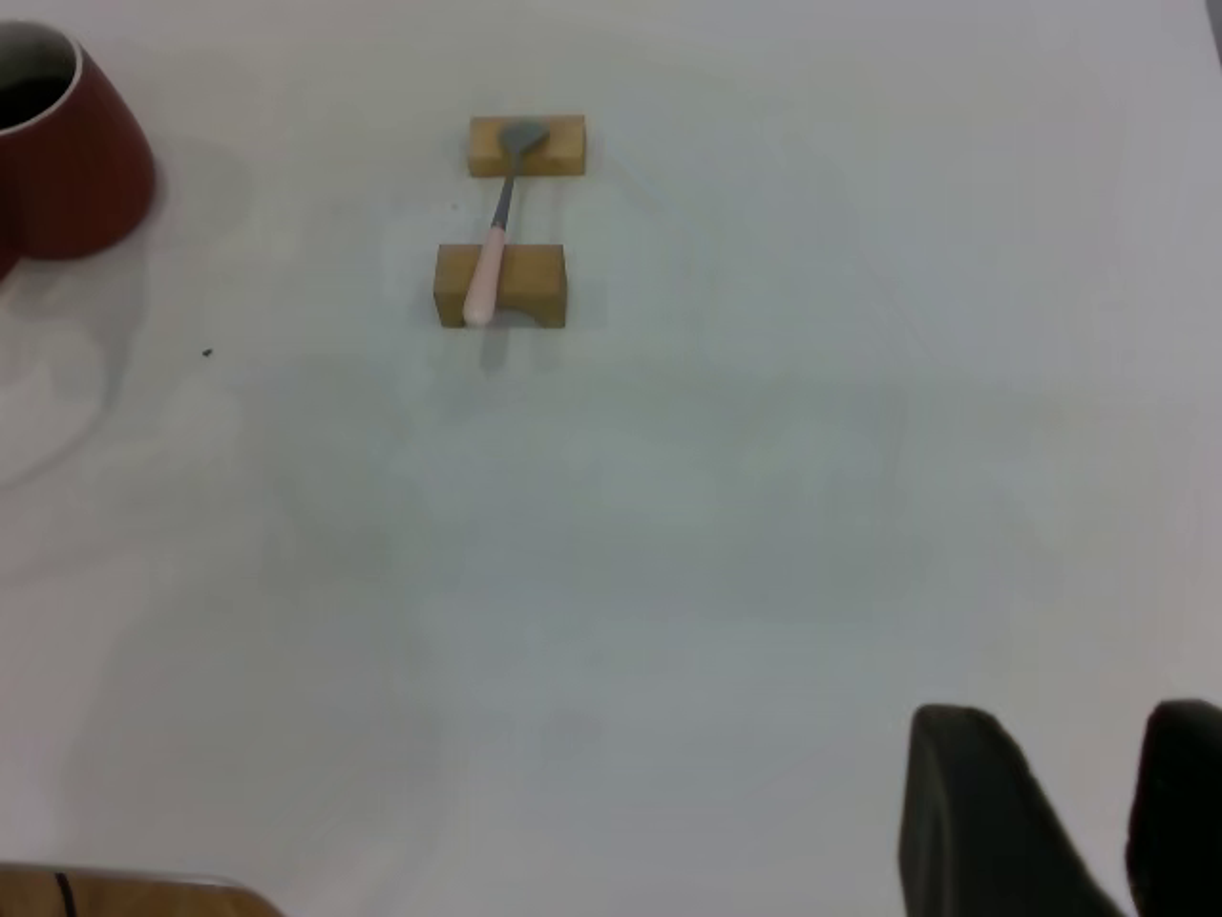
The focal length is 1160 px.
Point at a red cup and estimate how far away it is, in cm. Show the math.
Pixel: (79, 176)
Edge pixels: (77, 42), (77, 256)
Span in pixels = 256 - 42 = 214 px
Actual span ≈ 10.6 cm
Depth = focal length * actual span / span in pixels = 1160 * 10.6 / 214 = 57.5 cm
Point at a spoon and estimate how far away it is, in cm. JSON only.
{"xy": [520, 134], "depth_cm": 60.3}
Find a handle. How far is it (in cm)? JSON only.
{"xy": [482, 295], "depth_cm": 52.7}
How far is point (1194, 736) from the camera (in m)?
0.116
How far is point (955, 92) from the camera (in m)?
0.635
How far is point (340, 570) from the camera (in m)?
0.508
